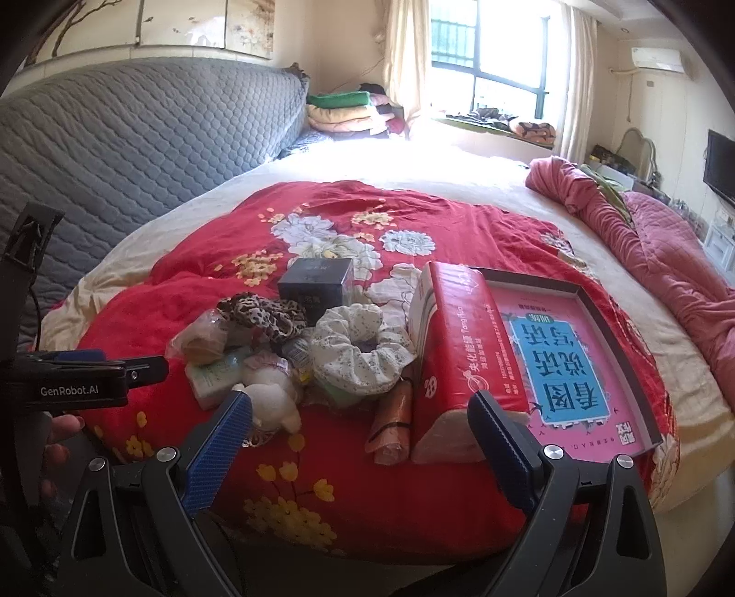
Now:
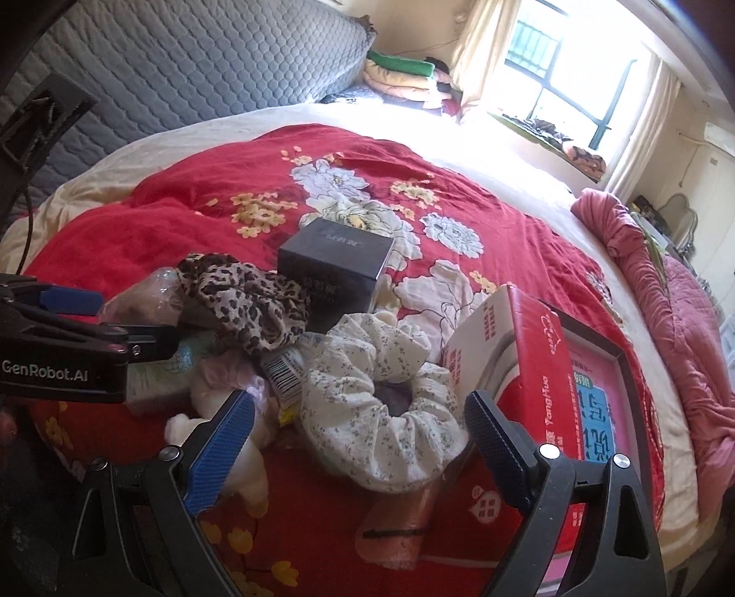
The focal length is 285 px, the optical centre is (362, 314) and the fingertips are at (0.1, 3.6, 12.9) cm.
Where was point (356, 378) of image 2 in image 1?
[336, 336]
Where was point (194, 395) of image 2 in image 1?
[245, 378]
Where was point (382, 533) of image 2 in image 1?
[378, 432]
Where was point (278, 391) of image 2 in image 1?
[296, 363]
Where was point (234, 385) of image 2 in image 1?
[270, 363]
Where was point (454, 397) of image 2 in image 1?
[408, 340]
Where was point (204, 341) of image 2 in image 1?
[242, 352]
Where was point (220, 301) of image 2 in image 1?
[252, 314]
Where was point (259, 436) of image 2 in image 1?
[290, 390]
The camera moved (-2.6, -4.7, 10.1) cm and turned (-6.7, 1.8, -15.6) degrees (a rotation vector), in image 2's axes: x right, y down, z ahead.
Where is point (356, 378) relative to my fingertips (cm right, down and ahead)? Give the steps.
In image 1: (336, 336)
Lens distortion: small
With the camera's turn undone = (336, 336) rotated by (6.7, -1.8, 15.6) degrees = (327, 294)
Parallax in y = 294 - 378 = -84 px
Pixels from centre = 294 - 314 = -20 px
Depth = (focal length · move down - pixels from centre · move ahead) / parallax = (285 · (-4.7) - (-20) · 10.1) / (-84) = (-1339.5 - (-202)) / (-84) = -1137.5 / (-84) = 13.5 cm
Right of the camera = (x - centre x) · depth / focal length = (356 - 362) · 13.5 / 285 = -0.3 cm
Down from the camera = (y - centre y) · depth / focal length = (378 - 314) · 13.5 / 285 = 3.0 cm
Offset = (right, down, depth) - fingertips = (-0.3, 3.0, 13.5) - (0.1, 3.6, 12.9) = (-0.4, -0.6, 0.6) cm
Would the fingertips close on that exact spot? maybe
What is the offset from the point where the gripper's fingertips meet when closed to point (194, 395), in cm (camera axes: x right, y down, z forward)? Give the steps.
In image 1: (245, 378)
Lens distortion: too large to triangulate
Depth by eye ≈ 13.9 cm
Right of the camera ≈ -9.7 cm
Down from the camera ≈ 4.7 cm
Offset = (right, down, depth) - fingertips = (-9.7, 4.7, 13.9) - (0.1, 3.6, 12.9) = (-9.8, 1.1, 1.0) cm
Would the fingertips close on that exact spot? no
